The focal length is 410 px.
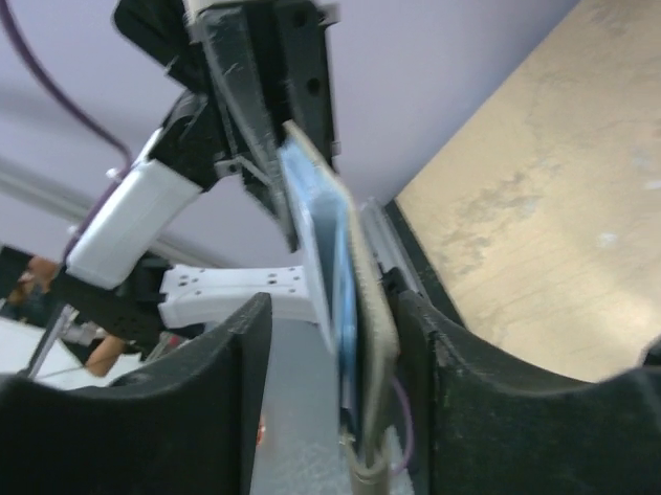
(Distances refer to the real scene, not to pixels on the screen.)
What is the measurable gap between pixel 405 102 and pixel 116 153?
0.47m

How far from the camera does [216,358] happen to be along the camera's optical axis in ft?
0.28

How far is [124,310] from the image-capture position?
1.469 feet

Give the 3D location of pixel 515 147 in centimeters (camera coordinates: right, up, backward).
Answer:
(25.9, 14.0, -56.8)

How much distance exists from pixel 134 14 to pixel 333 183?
0.698 feet

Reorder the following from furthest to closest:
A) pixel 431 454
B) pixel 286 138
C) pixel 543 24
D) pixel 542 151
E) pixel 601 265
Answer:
pixel 543 24 → pixel 542 151 → pixel 601 265 → pixel 286 138 → pixel 431 454

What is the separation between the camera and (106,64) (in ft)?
1.87

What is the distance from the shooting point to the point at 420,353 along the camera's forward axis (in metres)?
0.10

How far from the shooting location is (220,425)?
7.9 centimetres

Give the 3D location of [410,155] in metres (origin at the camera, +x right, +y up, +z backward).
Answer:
(0.142, 0.164, -0.733)

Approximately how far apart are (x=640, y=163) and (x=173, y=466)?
512 mm

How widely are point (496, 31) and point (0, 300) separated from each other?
48.54 inches

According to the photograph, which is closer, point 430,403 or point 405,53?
point 430,403

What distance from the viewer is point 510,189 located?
542 mm

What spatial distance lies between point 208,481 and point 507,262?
1.594 feet

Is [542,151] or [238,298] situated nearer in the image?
[238,298]

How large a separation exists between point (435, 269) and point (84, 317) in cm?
44.6

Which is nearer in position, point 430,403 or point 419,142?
point 430,403

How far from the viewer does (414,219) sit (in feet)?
2.23

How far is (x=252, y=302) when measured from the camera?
13.0 centimetres

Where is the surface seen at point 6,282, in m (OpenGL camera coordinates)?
(-0.811, -0.087, -1.031)

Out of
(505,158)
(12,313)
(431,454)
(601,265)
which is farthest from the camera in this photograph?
(12,313)

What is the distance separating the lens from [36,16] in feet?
1.72
